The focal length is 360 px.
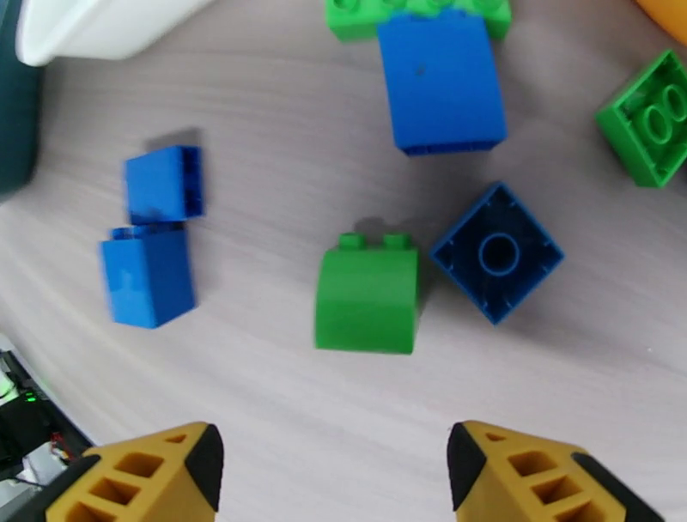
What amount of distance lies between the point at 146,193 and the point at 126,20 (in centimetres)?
8.1

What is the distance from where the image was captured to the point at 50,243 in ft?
0.649

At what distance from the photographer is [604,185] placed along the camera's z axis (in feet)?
0.332

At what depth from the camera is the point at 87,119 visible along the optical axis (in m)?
0.163

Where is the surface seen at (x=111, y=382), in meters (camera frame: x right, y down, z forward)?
(-0.162, 0.083, 0.203)

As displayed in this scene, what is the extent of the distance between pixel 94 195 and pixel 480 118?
0.202 metres

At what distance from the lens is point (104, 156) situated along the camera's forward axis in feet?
0.534

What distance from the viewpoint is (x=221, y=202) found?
0.145m

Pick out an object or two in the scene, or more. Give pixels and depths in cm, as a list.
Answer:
- curved green brick (368, 296): 10.7 cm
- upturned blue brick (496, 251): 10.6 cm

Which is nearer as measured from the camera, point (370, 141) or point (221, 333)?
point (370, 141)

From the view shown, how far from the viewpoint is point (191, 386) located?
0.175m

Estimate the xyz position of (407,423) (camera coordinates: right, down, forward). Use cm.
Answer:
(2.8, 6.8, 14.3)

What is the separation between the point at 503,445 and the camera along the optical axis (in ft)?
0.235

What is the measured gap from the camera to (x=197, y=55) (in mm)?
134

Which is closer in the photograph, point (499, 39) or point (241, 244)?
point (499, 39)

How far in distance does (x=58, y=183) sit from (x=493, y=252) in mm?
259

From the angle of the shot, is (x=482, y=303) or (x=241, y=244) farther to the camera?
(x=241, y=244)

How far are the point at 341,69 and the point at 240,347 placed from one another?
0.125 metres
